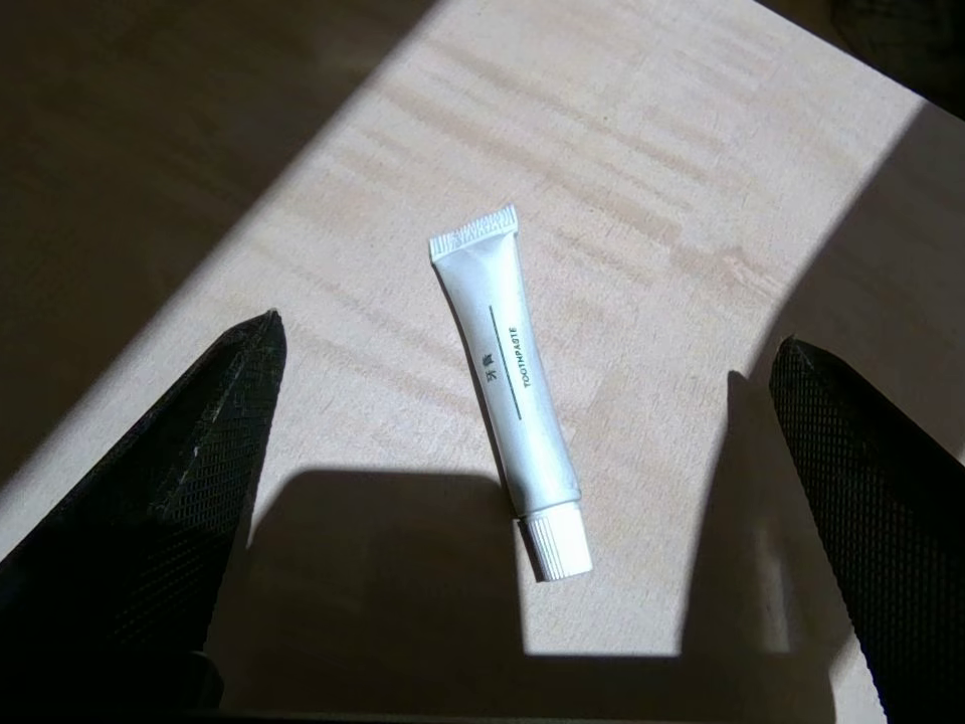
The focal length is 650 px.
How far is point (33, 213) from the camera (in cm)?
13.1
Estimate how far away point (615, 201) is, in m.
0.157
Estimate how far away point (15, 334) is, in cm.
12.3
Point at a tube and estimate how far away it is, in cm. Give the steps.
Location: (473, 252)
Edges: (470, 224), (552, 579)
Span in the image = √((552 − 470)² + (579 − 224)²) = 364 px
Real span ≈ 7.5 cm
Distance = focal length × real span ÷ span in the image = 650 × 7.5 ÷ 364 = 13.4 cm
